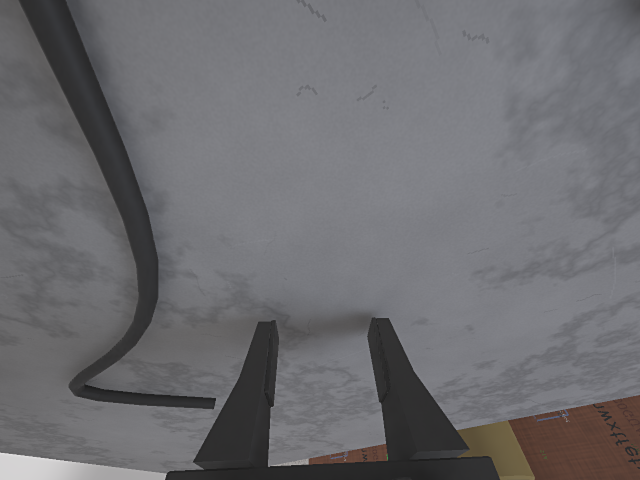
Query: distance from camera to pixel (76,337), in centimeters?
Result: Roughly 12.1 centimeters
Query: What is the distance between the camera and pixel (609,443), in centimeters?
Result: Roughly 34.1 centimeters
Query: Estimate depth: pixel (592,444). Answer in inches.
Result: Roughly 13.7 inches
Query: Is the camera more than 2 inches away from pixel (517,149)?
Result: Yes
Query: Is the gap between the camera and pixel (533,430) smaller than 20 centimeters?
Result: No
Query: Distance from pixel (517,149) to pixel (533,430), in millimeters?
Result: Roughly 512 millimeters
